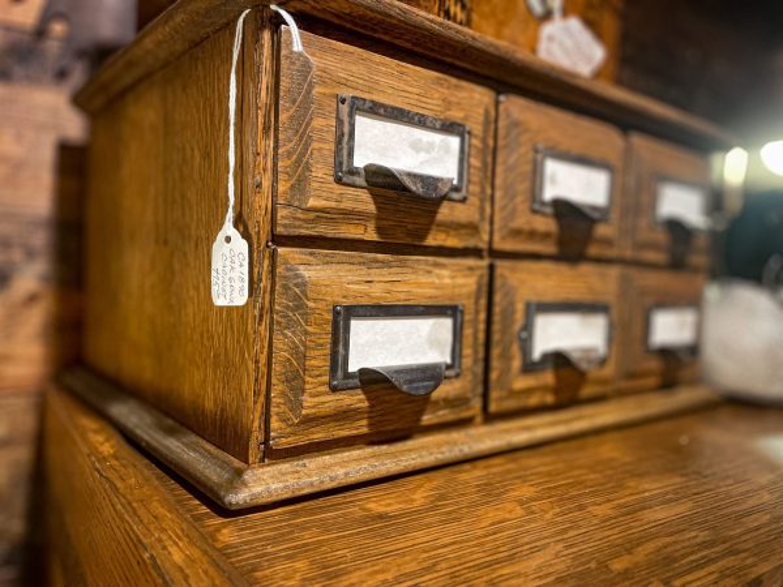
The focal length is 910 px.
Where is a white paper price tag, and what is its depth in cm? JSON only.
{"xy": [230, 268], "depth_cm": 53.6}
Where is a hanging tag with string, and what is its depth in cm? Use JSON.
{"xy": [230, 236], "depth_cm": 53.9}
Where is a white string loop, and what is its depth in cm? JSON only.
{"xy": [231, 118], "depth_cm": 54.2}
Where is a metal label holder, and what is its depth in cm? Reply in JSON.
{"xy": [389, 172], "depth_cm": 56.3}
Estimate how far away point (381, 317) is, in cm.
58.0
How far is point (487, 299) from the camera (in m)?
0.658
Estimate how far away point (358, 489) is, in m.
0.566
